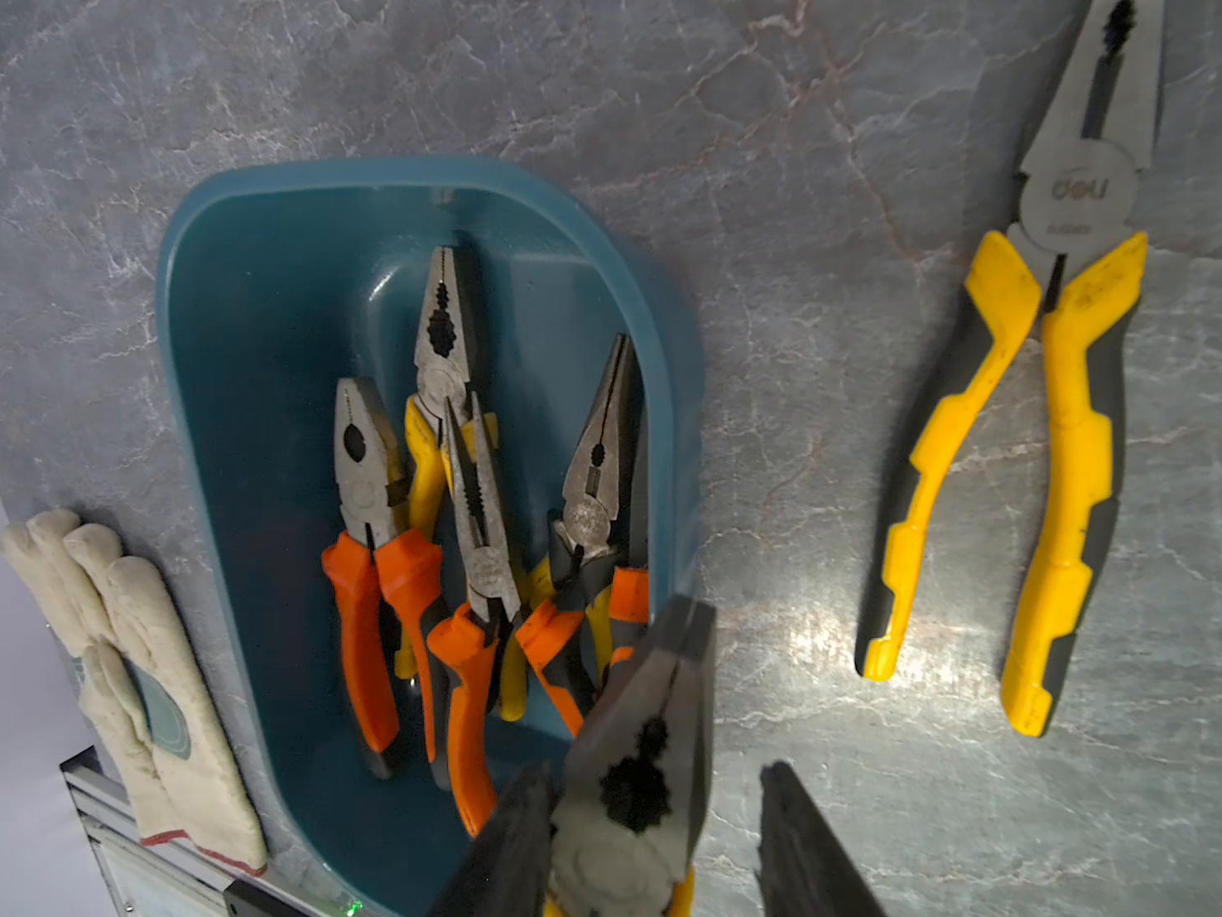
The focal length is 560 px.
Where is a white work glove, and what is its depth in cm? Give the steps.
Position in the image: (103, 595)
Edge pixels: (54, 510), (228, 862)
Size in pixels = sqrt((228 - 54)^2 + (862 - 510)^2) = 393 px
Actual size ≈ 25.1 cm
Distance from the camera = focal length * actual size / size in pixels = 560 * 25.1 / 393 = 35.8 cm
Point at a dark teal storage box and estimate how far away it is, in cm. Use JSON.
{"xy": [295, 253], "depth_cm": 17.7}
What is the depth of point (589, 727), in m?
0.095
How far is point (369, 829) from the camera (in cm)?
23.8
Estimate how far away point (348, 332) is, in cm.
21.1
